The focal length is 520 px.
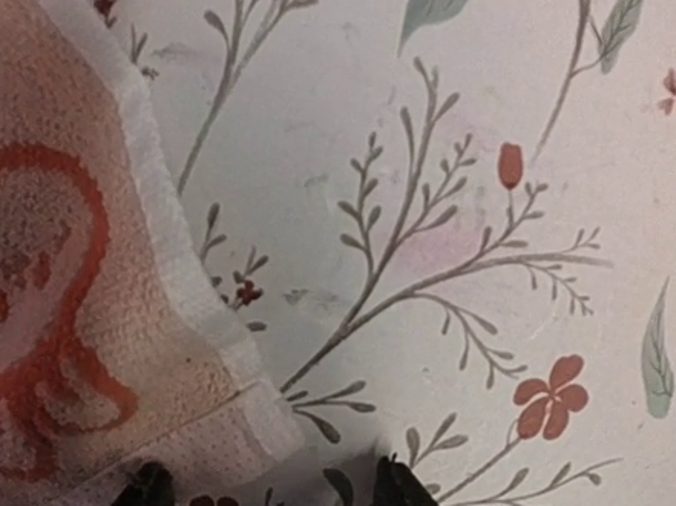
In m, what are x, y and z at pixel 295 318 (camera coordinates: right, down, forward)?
(-0.008, 0.012, 0.093)

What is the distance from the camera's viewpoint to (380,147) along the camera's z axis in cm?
9.0

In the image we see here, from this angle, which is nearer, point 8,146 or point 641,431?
point 8,146

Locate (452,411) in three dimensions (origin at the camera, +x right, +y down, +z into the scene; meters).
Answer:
(0.023, 0.031, 0.098)

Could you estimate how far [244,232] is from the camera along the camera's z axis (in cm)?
9.0

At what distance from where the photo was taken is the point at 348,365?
0.095 m

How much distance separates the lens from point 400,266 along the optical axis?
0.093m

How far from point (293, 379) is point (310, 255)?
0.92 inches

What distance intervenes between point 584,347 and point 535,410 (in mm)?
16

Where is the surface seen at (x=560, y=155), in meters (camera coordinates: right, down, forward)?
(0.043, -0.018, 0.093)

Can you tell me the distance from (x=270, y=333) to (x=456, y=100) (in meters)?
0.054

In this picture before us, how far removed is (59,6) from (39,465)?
9.3cm

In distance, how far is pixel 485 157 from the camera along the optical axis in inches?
3.63

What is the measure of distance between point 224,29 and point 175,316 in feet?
0.171

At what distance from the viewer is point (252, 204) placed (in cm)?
9.0

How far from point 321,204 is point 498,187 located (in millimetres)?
33

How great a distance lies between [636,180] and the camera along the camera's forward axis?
9.5 cm

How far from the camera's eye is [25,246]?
84 millimetres

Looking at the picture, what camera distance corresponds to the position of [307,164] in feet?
0.295
